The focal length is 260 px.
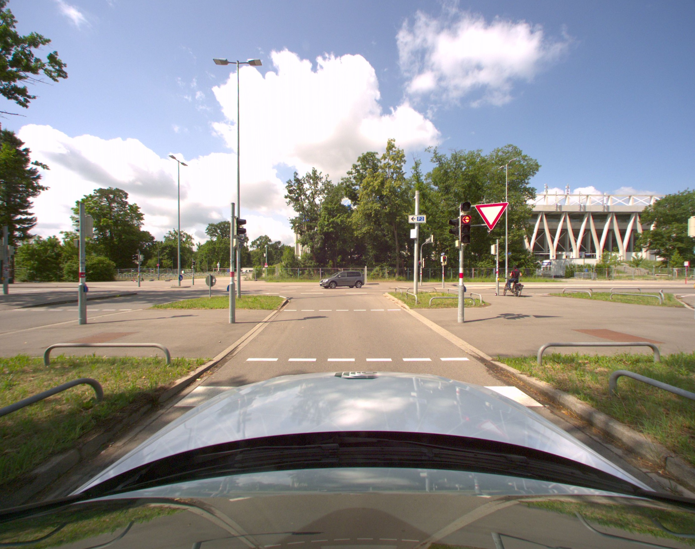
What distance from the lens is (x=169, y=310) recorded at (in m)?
10.3

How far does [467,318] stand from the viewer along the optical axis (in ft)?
26.6

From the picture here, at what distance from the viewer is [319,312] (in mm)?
9747

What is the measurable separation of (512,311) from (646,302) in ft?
26.0

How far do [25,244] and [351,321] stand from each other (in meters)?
56.8

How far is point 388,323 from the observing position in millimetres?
7626

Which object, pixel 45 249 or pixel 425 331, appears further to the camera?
pixel 45 249

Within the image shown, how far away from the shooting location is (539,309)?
959 centimetres

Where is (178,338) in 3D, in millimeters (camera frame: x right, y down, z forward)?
(-3902, 1456, 5829)

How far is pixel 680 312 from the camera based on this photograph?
917 centimetres

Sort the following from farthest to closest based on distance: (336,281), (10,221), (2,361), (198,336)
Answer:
(10,221) > (336,281) > (198,336) > (2,361)

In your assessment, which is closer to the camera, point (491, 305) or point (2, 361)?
point (2, 361)

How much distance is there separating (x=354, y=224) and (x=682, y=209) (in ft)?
233

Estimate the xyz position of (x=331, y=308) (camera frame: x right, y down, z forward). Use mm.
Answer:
(-872, 1458, 10725)

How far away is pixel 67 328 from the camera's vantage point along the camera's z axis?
7052 mm

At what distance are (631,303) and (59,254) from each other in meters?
64.7

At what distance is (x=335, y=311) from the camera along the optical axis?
10.1 m

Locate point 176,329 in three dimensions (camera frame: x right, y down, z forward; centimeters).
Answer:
(-459, 144, 678)

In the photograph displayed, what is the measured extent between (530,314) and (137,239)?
81.2m

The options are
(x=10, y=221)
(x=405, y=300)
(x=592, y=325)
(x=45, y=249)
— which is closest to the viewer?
(x=592, y=325)

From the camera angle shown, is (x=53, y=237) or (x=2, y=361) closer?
(x=2, y=361)

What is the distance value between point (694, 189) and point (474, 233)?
59794mm

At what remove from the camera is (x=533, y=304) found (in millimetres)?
11056
